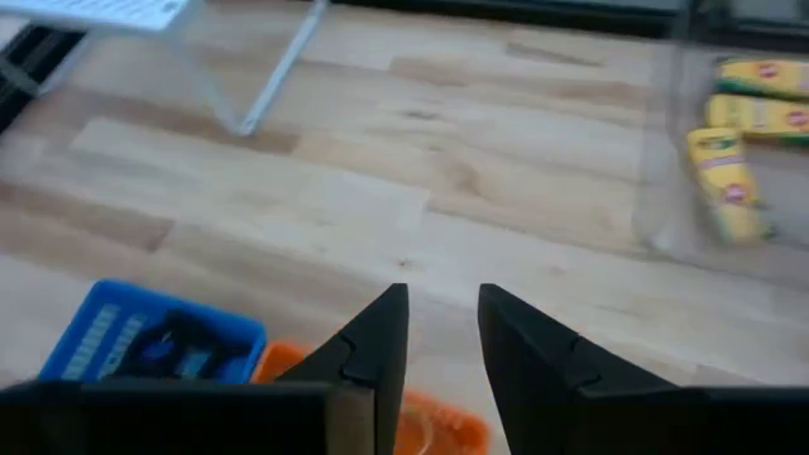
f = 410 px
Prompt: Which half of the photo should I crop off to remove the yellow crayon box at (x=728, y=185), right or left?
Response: Right.

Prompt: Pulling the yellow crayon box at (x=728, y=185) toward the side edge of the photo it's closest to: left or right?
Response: Right.

